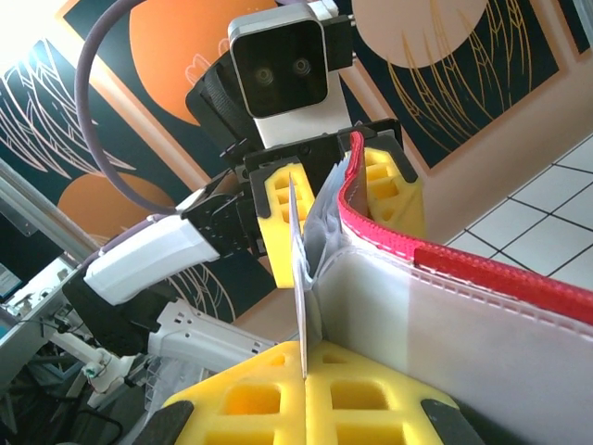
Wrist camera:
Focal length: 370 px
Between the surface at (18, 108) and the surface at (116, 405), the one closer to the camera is the surface at (18, 108).
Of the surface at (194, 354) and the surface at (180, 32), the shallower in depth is the surface at (194, 354).
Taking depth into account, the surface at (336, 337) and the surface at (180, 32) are 66 cm apart.
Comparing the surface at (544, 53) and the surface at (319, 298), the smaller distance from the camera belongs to the surface at (319, 298).
